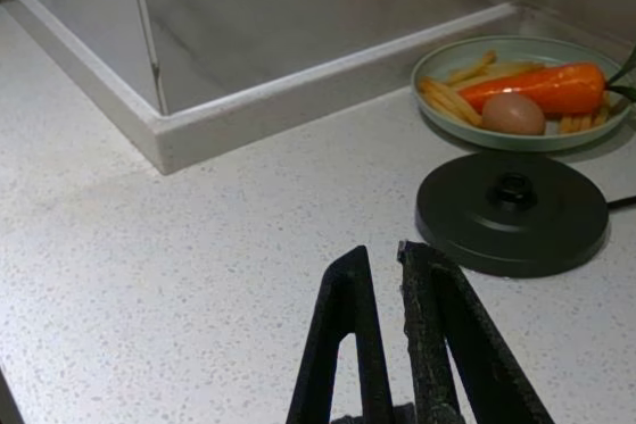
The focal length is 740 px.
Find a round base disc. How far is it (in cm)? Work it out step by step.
Pixel: (511, 209)
Edge pixels: (417, 210), (608, 220)
Size in pixels = √((608 - 417)² + (220 - 210)²) = 191 px
Actual size ≈ 13.9 cm
Depth = focal length · actual size / size in pixels = 740 · 13.9 / 191 = 53.9 cm
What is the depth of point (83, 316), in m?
0.502
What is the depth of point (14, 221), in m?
0.584
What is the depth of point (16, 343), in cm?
48.6
